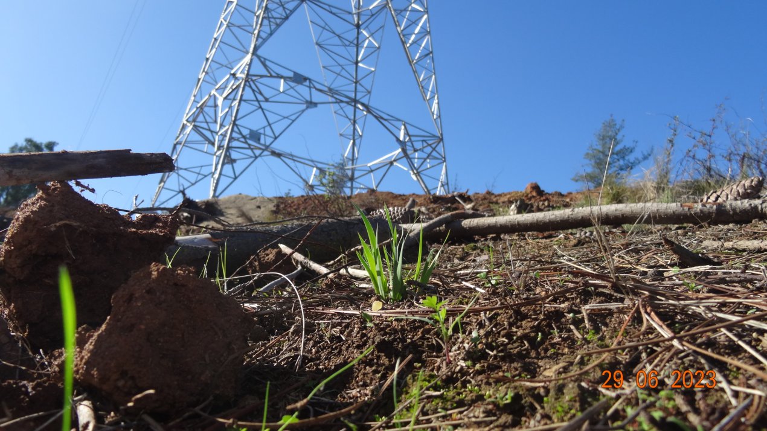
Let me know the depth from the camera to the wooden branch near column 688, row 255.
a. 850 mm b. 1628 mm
a
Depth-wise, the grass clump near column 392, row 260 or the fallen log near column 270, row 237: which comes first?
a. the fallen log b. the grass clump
b
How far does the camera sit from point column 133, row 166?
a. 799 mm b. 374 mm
a
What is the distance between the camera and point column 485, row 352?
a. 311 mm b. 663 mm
b
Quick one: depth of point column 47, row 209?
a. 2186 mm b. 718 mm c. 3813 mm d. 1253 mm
b
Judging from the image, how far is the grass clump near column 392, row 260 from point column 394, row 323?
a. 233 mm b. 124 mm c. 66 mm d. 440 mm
b
